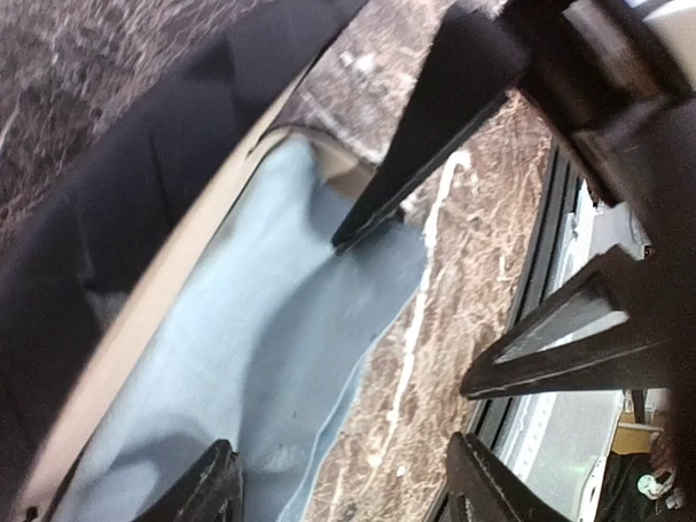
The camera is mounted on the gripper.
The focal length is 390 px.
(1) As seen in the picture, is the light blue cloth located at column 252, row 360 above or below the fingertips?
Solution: above
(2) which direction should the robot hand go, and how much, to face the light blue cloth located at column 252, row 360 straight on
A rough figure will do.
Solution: left 3 cm, then up 1 cm
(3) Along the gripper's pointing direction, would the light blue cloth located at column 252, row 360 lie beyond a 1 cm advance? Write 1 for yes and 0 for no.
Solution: 1
